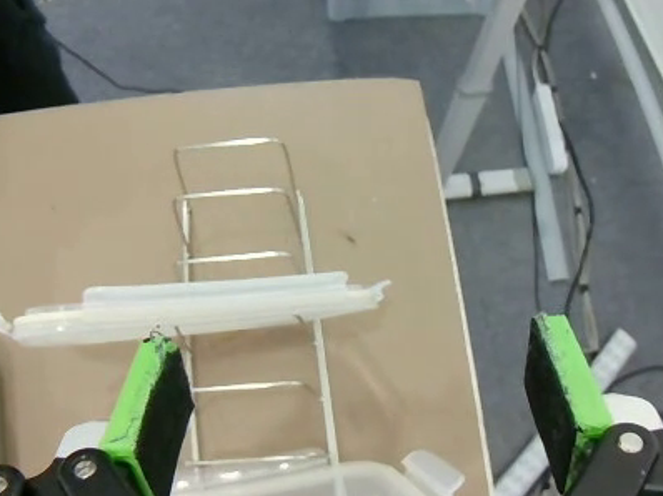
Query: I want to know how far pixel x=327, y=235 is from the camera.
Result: 17.5 inches
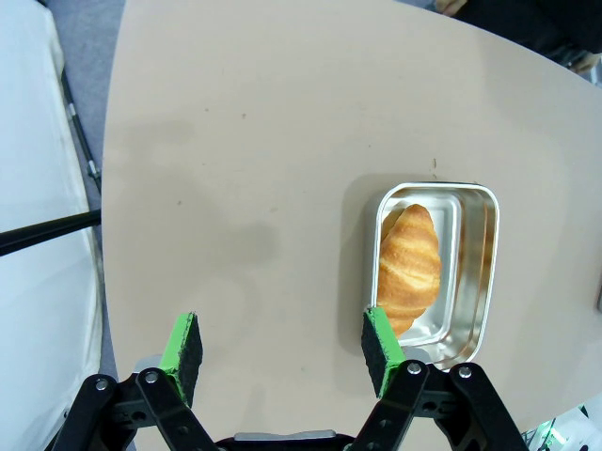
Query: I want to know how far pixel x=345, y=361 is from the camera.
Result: 13.3 inches
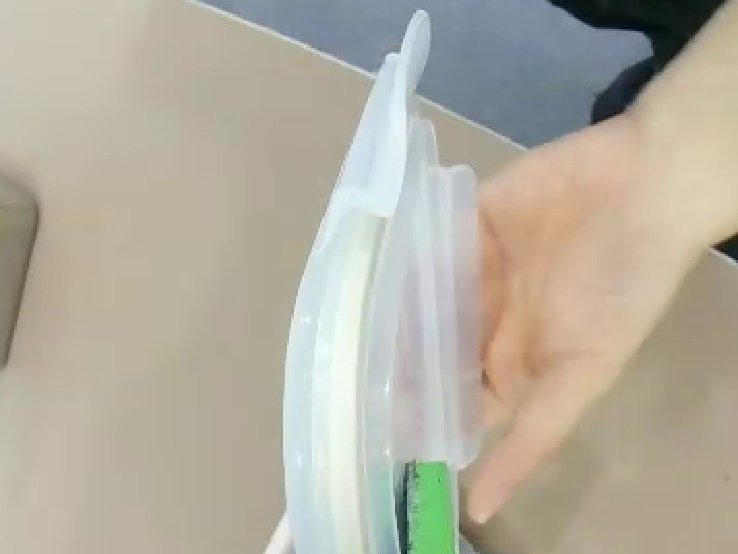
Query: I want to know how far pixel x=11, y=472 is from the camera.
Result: 25.0 inches
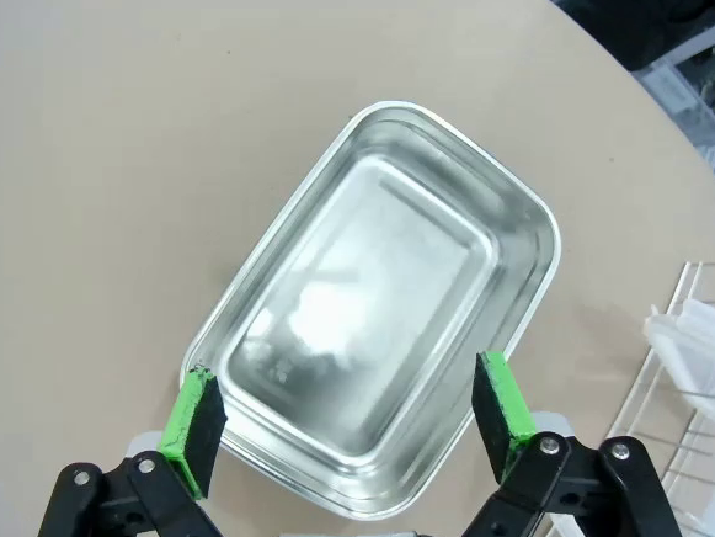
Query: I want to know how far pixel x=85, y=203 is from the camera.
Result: 9.1 inches
